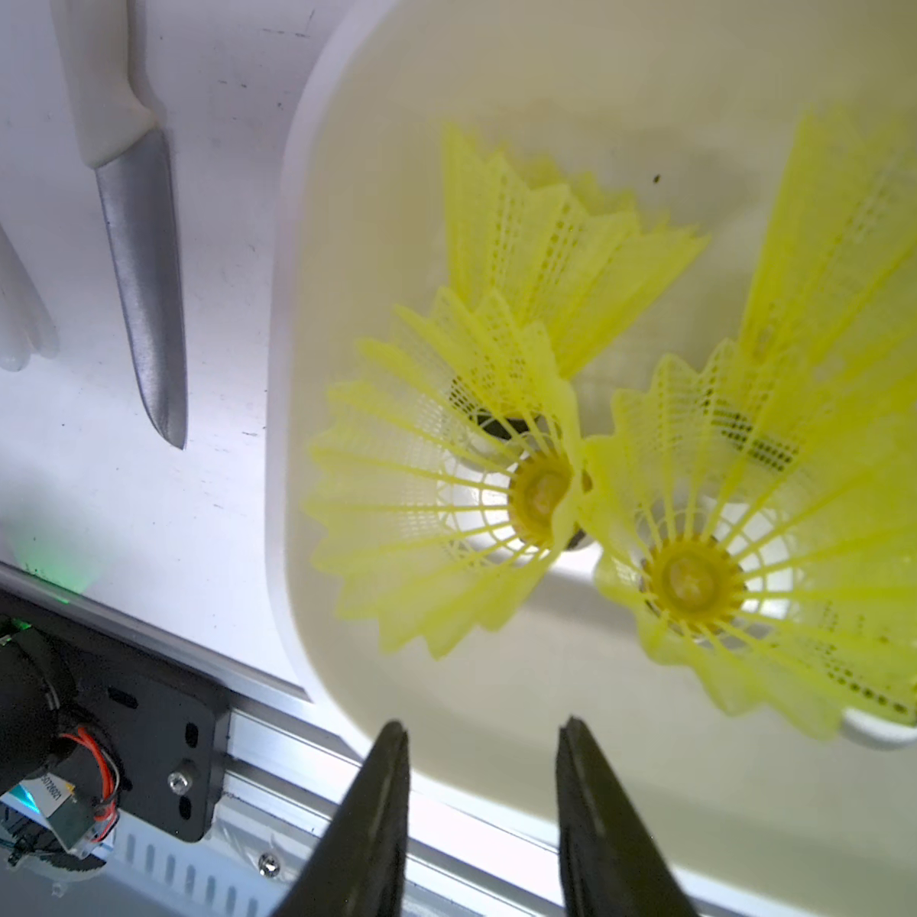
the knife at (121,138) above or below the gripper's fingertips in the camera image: Above.
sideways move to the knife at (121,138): Left 5 in.
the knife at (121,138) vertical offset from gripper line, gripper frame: Up 4 in.
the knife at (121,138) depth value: 7 in.
